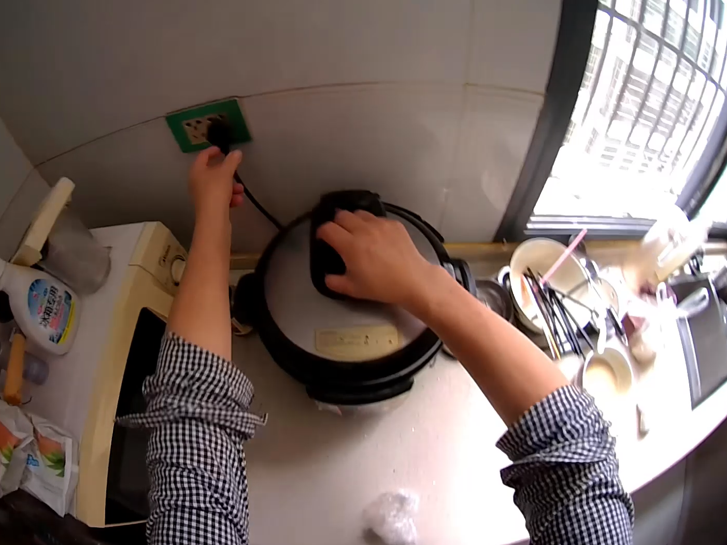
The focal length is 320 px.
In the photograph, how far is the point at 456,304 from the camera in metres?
0.28

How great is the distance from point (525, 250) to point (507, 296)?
0.11 m

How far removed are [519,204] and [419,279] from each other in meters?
0.35

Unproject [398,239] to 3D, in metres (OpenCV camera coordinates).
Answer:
(0.036, -0.033, 0.321)

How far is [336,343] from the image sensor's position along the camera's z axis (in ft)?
1.10

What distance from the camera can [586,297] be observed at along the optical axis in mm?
543

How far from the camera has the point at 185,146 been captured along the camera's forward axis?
0.38 metres

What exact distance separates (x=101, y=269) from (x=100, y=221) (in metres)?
0.35

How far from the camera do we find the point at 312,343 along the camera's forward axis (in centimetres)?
33.8

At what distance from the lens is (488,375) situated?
0.809 ft

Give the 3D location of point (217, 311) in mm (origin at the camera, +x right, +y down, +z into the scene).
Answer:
(-135, 37, 276)

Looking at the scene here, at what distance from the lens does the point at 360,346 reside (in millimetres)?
334

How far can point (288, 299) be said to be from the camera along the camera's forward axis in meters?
0.36

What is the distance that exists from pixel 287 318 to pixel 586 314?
1.815 feet

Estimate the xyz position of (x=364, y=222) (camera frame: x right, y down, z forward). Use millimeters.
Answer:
(1, -52, 327)

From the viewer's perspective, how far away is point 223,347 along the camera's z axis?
272 mm

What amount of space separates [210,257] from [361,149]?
0.35 meters

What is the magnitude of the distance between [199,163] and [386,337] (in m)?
0.32
